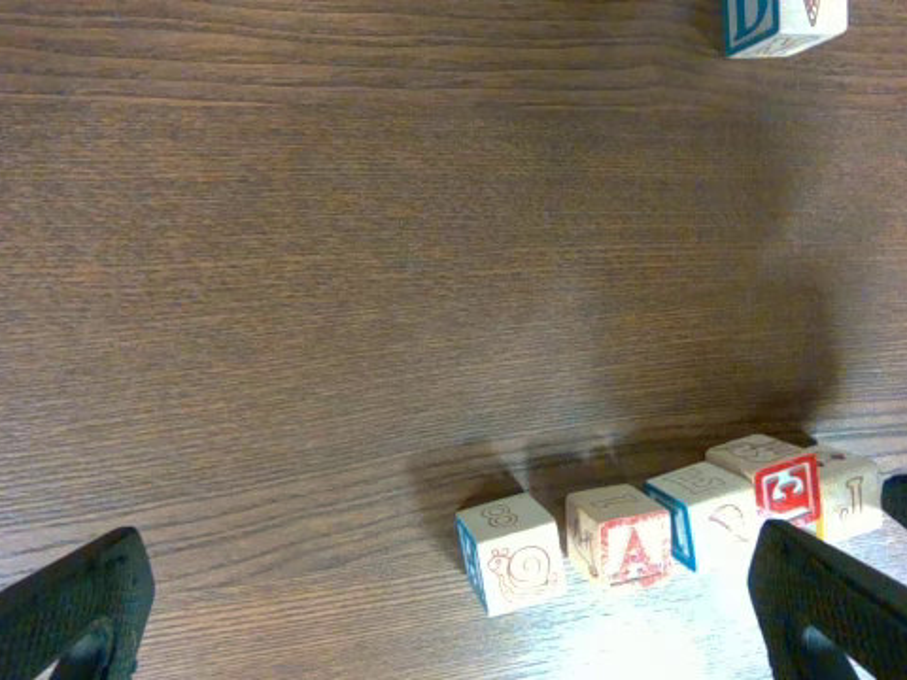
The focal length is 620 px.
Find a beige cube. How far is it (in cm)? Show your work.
Position in the image: (505, 527)
Edge pixels: (498, 502), (527, 606)
Span in the image = √((527 − 498)² + (606 − 502)²) = 108 px
Actual span ≈ 3.8 cm
Depth = focal length × actual span / span in the image = 620 × 3.8 / 108 = 21.8 cm
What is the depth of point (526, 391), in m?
0.24
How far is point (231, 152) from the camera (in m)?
0.21
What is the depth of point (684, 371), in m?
0.26
